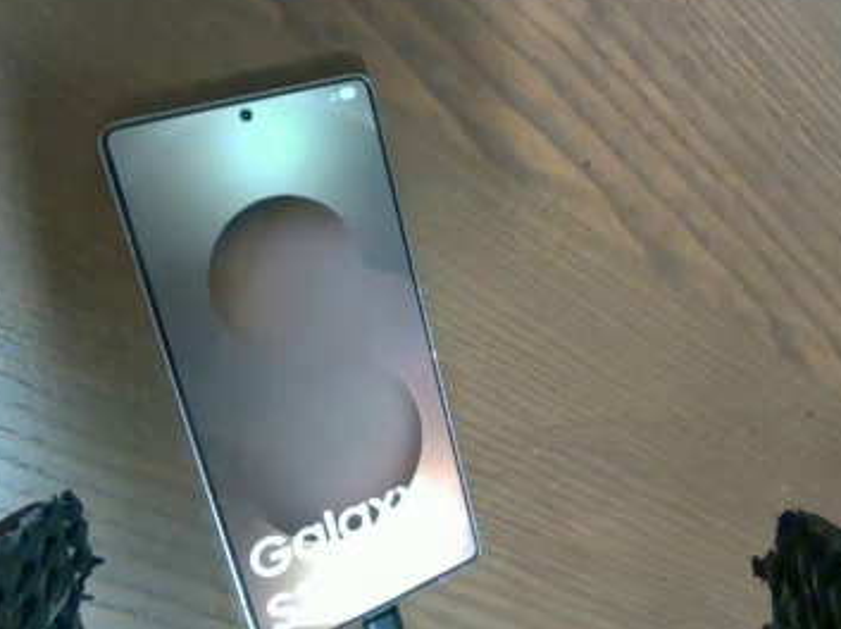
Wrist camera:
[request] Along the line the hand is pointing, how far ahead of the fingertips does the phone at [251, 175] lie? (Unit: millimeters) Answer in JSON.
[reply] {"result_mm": 133}
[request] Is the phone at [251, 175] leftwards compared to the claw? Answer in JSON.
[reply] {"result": true}
